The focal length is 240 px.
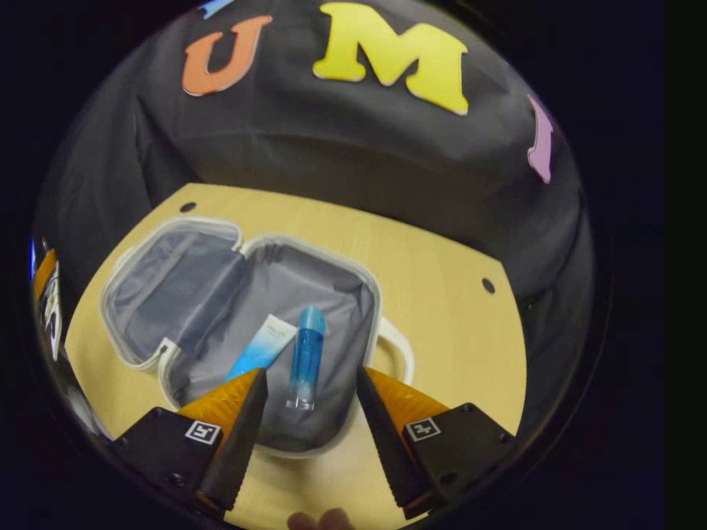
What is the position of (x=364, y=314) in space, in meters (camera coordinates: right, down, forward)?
(0.015, 0.070, 0.298)

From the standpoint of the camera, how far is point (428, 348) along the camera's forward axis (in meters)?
0.373

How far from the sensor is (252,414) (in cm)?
9.0

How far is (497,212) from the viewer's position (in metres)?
0.623

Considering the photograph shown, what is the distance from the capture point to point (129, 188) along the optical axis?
44.2cm

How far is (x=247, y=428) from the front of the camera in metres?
0.078

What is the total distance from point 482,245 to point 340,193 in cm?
48.2

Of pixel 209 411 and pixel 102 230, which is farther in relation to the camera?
pixel 102 230

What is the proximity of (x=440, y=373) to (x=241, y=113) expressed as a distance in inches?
31.16

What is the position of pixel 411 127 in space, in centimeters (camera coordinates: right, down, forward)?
(16.5, -39.3, 51.2)

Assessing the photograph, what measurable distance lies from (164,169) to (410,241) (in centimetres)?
72.5

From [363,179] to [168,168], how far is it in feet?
1.849

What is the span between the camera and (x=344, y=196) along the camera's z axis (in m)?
0.683

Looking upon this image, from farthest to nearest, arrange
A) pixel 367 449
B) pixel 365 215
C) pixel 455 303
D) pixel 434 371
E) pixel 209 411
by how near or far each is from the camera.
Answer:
pixel 365 215 → pixel 455 303 → pixel 434 371 → pixel 367 449 → pixel 209 411

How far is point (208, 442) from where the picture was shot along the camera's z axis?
0.050 metres

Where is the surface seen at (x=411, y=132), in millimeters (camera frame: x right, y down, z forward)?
(165, -380, 522)

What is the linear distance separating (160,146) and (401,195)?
2.274 ft

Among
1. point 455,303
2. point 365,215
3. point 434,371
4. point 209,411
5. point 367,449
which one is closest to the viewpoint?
point 209,411

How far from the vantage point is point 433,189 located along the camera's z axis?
62.0 cm

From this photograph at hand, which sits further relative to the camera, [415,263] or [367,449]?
[415,263]

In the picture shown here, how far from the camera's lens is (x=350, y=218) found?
0.630m

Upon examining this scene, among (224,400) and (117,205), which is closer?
(224,400)

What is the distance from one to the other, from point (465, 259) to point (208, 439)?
0.660 meters
